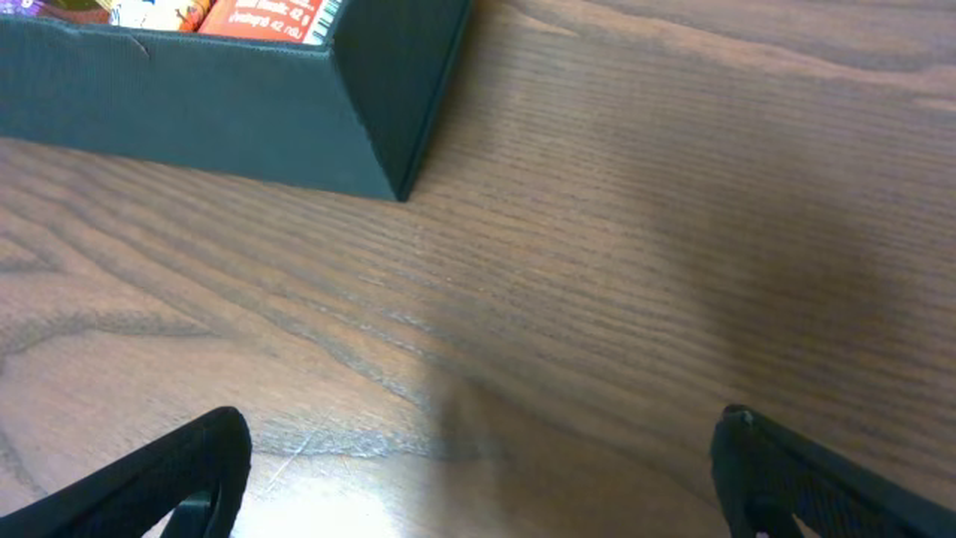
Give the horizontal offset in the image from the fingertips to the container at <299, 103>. Just about 0.054 m left.
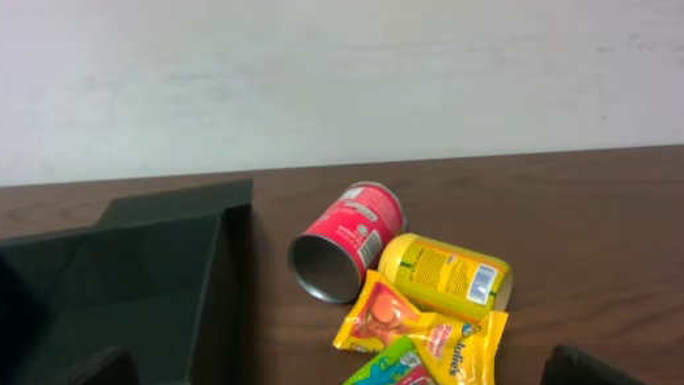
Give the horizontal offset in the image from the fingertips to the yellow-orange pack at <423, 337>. Just about 0.058 m right.
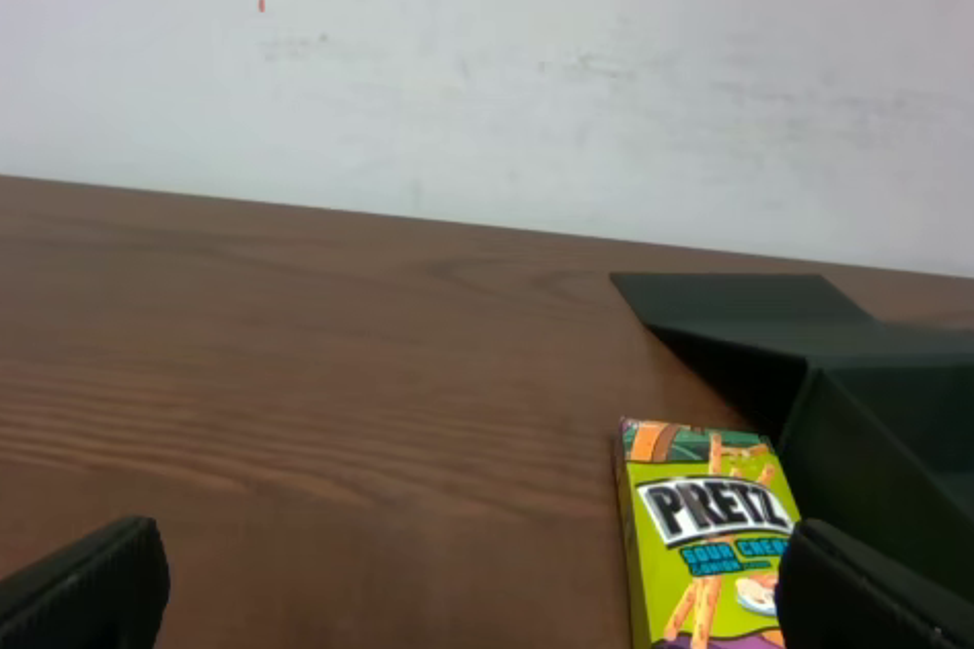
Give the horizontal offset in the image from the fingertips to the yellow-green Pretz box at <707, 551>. Just about 0.098 m right.
